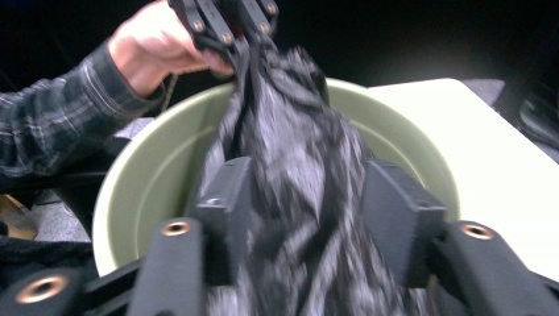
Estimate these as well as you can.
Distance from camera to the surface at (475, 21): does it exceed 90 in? No
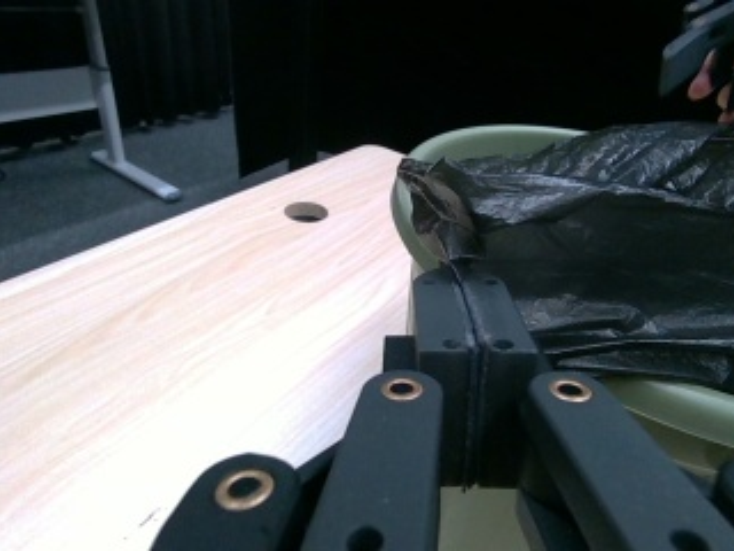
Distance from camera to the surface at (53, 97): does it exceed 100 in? No
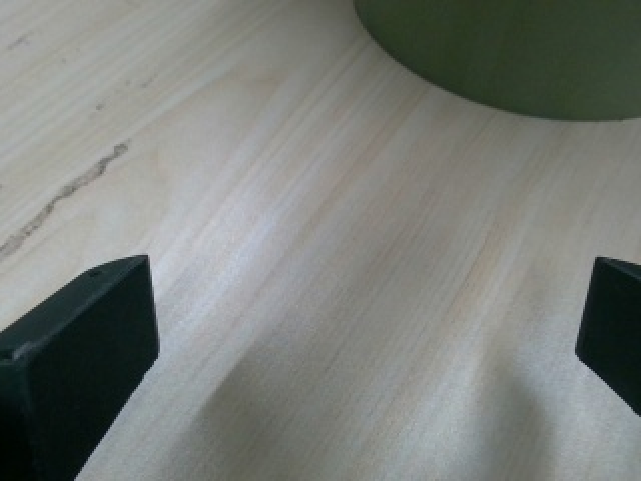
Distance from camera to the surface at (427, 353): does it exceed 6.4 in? No
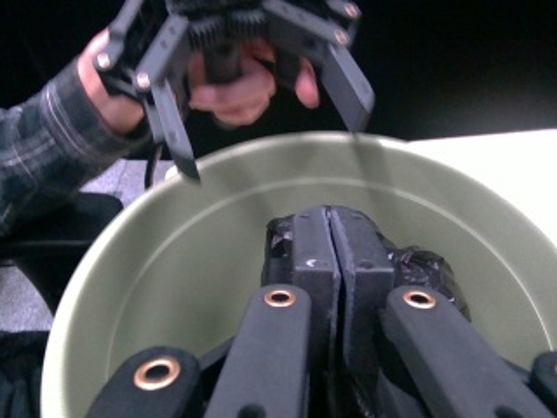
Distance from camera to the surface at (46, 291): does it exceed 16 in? Yes
